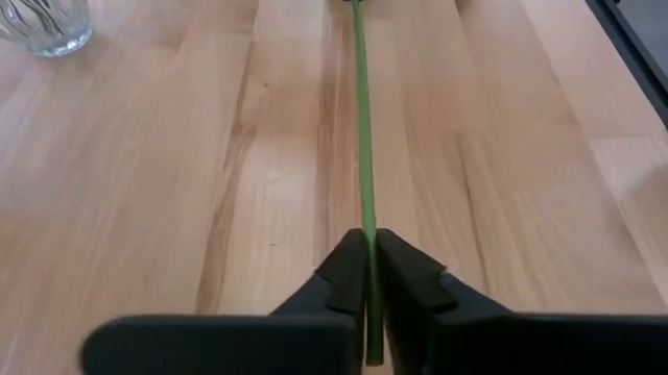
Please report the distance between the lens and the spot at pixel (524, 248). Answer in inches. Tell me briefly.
Depth: 5.7 inches.
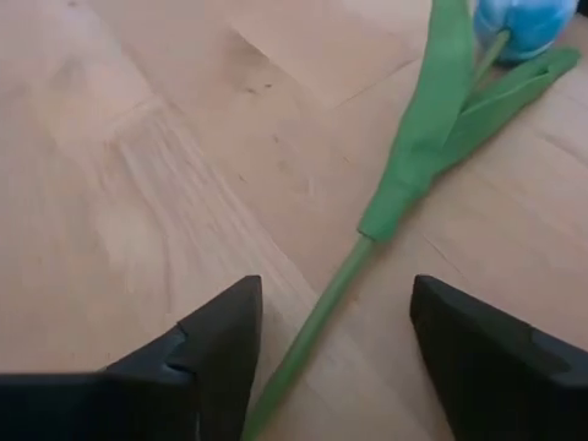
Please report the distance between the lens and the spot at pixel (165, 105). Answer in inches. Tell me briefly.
Depth: 6.5 inches.
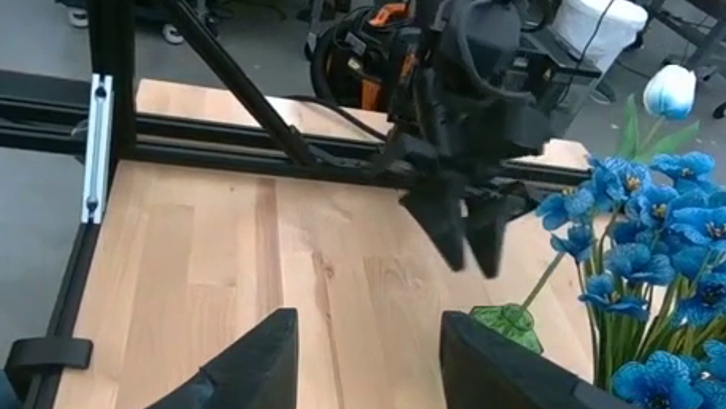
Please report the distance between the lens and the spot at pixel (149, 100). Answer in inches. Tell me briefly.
Depth: 26.6 inches.
